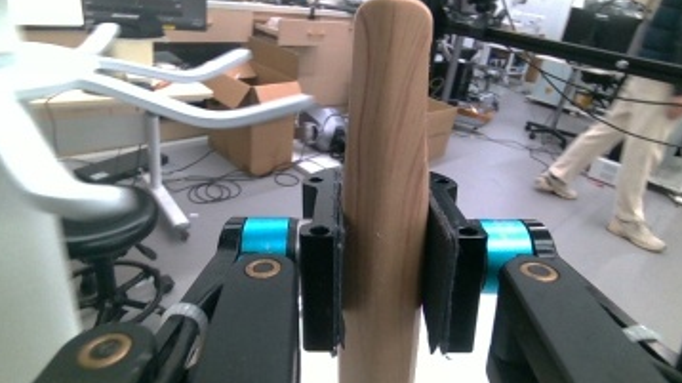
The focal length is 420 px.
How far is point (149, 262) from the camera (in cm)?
156.7
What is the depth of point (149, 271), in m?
1.417
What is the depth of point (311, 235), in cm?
8.1
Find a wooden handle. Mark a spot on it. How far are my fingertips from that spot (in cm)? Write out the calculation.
Where the fingertips would meet: at (370, 211), depth ≈ 11.4 cm
Wooden handle: at (387, 161), depth ≈ 8.7 cm
Forward = object depth - fingertip depth = 8.7 - 11.4 = -2.7 cm
Right of the fingertips ≈ 0.1 cm
Down from the fingertips ≈ -1.2 cm
Straight-line distance = √(forward² + right² + down²) = √((-2.7)² + 0.1² + (-1.2)²) = 3.0 cm
